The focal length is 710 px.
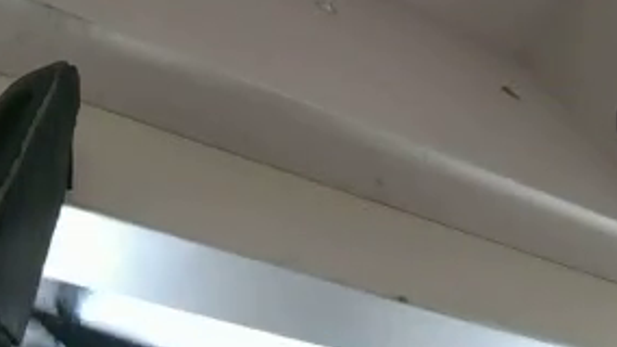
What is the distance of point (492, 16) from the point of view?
0.30 meters

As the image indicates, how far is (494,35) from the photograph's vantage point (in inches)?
12.00

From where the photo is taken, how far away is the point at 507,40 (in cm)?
30.6

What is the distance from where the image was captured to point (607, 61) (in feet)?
0.85

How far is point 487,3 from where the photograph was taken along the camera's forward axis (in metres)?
0.30

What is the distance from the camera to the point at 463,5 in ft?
0.97
